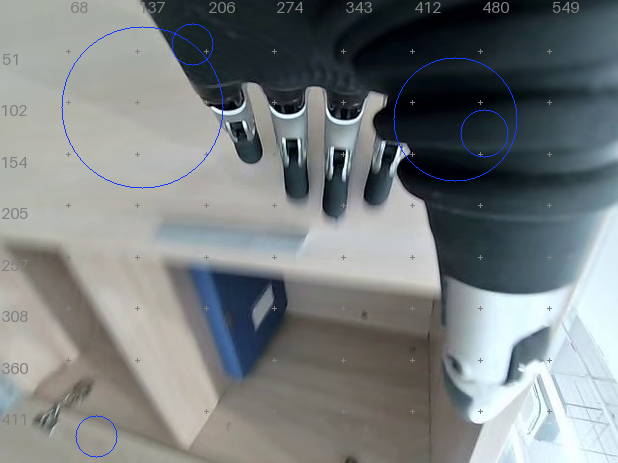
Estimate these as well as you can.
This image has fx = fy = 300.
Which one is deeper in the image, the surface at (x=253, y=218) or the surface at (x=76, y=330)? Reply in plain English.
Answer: The surface at (x=76, y=330).
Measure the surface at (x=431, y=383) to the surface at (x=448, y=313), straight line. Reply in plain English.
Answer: My estimate is 505 mm.
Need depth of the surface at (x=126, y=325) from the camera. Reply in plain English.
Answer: I'd say 375 mm.
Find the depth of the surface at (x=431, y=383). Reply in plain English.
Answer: Roughly 509 mm.
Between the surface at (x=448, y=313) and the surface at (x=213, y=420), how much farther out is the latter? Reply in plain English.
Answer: 421 mm farther.
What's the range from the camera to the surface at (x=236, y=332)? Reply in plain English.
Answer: Somewhere near 514 mm.
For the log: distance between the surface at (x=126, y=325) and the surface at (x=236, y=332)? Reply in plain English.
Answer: Estimated: 177 mm.
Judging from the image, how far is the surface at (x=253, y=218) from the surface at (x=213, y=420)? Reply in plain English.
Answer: It's about 454 mm.
